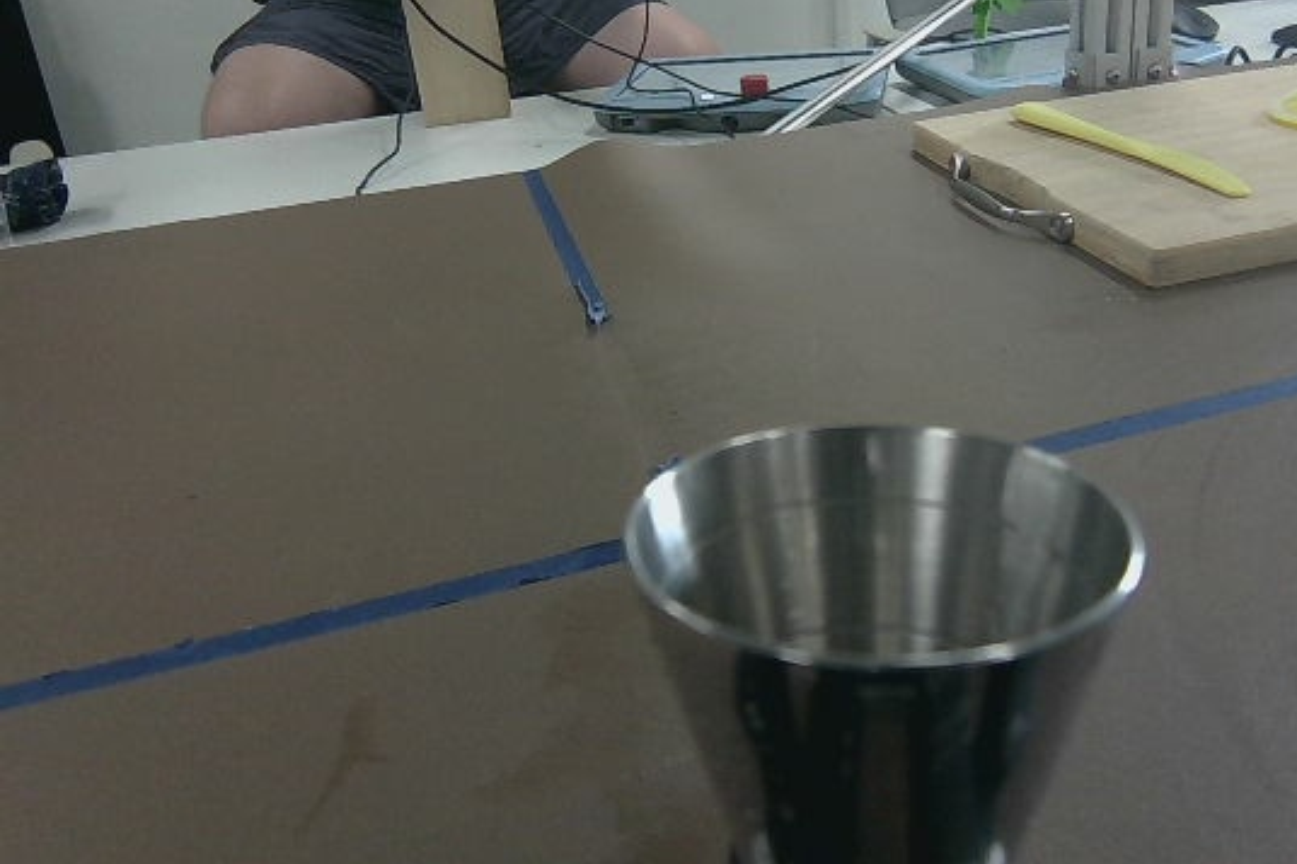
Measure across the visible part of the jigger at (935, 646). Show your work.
True span ≈ 7.2 cm
Edges: (656, 646), (1104, 646)
Span in pixels = 1104 - 656 = 448 px
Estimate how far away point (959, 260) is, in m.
0.495
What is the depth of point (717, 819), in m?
0.228
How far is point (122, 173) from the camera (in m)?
1.130
